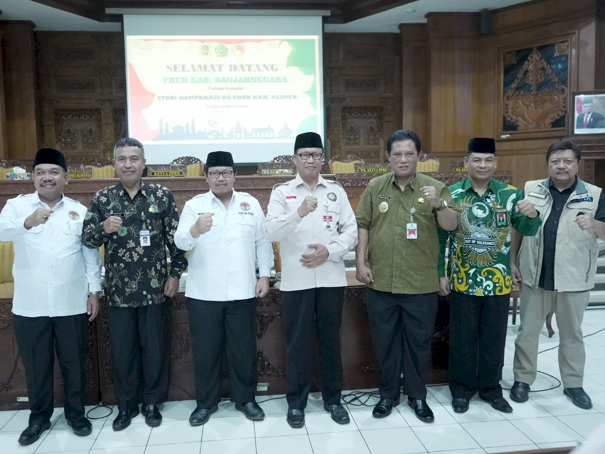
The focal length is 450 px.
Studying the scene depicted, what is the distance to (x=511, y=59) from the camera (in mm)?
7908

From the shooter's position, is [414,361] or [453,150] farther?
[453,150]

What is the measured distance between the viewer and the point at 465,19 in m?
8.13

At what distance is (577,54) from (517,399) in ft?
21.3

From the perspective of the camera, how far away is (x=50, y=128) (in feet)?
27.5

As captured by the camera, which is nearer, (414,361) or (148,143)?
(414,361)

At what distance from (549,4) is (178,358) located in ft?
26.1

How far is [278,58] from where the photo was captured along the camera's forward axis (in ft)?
25.1

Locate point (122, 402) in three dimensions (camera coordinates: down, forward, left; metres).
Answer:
(1.00, 2.56, 1.02)

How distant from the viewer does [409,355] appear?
8.71 ft

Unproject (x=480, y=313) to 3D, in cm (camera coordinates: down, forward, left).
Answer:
(52, 275, -107)

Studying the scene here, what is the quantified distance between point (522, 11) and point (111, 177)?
281 inches

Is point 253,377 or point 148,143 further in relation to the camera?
point 148,143

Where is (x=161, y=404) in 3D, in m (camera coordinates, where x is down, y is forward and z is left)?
(1.10, 2.80, 0.88)

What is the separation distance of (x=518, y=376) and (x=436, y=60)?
6.66 metres

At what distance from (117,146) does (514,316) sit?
369 centimetres

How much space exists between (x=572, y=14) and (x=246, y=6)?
17.0 feet

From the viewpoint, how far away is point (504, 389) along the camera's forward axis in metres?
3.02

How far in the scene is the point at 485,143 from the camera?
267 cm

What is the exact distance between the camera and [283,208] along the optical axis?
2613 mm

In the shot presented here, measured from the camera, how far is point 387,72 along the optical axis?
897 centimetres
